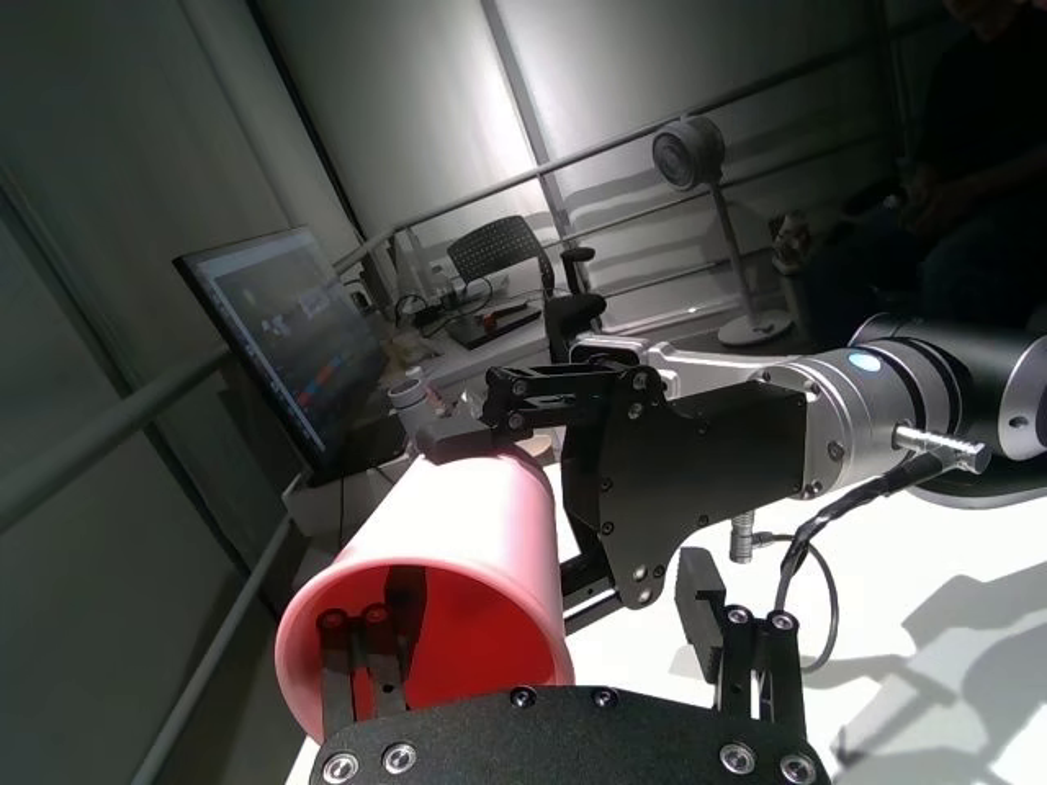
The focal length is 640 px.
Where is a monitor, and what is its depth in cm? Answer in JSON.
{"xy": [270, 293], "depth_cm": 109.3}
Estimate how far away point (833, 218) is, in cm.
299.1
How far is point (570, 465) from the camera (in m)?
0.223
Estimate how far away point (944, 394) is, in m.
0.271
